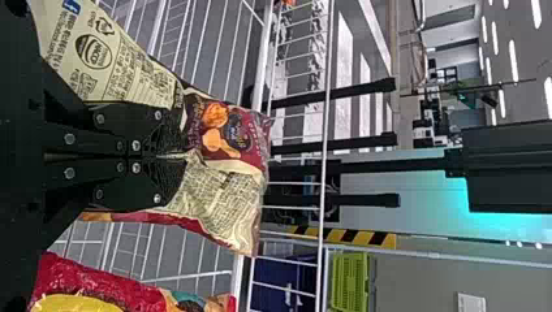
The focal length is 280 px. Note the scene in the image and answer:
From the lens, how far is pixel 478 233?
155.3 centimetres

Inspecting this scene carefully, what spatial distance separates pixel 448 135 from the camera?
27.900 ft

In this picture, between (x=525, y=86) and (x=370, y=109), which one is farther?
(x=525, y=86)

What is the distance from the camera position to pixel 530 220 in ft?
4.776

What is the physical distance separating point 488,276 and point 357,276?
26.61 inches

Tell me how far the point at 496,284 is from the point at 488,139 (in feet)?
2.943

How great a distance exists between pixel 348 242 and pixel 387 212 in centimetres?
32.3

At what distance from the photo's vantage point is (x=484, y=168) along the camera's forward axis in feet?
3.212

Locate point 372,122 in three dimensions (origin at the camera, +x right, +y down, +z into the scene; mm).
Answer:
(1547, -534, 4713)

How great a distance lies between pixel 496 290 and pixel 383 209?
69.0 centimetres

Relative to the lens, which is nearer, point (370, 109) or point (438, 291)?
point (438, 291)

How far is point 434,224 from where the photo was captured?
1.682 meters

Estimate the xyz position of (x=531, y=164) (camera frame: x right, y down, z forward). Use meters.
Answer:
(0.837, 0.032, 0.933)

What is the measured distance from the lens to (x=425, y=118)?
829.9 centimetres

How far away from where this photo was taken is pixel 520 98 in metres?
5.800

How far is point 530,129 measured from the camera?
976 mm

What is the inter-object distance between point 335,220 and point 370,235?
0.269m

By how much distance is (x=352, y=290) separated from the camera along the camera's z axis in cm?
153.3

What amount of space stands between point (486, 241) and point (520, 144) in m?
0.924

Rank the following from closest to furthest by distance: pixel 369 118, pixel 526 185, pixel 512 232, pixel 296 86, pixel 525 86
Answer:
pixel 526 185 → pixel 512 232 → pixel 296 86 → pixel 369 118 → pixel 525 86

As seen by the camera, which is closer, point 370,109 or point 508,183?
point 508,183

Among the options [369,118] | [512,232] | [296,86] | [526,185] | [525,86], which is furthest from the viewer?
[525,86]

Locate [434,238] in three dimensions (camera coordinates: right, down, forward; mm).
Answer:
(913, 498, 1666)
